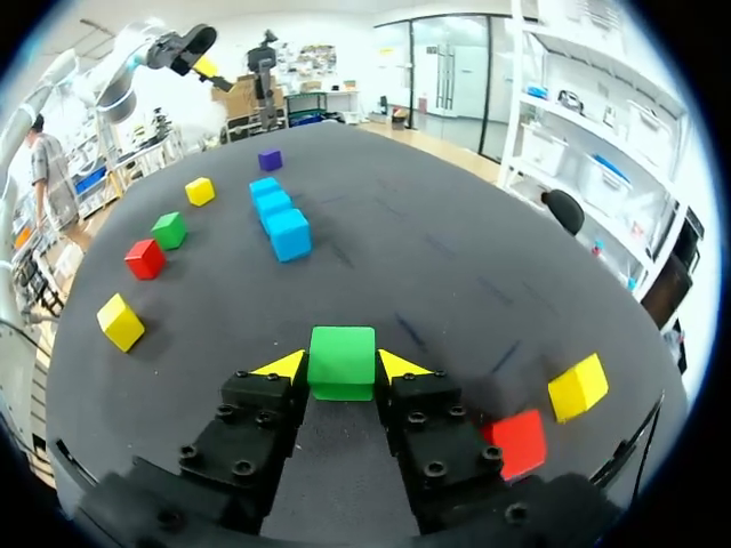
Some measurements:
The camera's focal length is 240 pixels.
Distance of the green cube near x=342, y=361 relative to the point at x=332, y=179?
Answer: Estimated: 0.276 meters.
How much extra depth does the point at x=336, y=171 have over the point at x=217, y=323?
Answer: About 0.191 meters further away.
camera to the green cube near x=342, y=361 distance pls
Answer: Looks like 0.097 meters.
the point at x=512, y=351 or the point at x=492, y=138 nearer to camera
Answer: The point at x=512, y=351.
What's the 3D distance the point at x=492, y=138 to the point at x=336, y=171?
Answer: roughly 3.484 meters
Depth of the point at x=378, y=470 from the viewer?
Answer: Roughly 0.087 meters.
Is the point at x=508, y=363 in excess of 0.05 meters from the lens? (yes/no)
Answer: Yes.
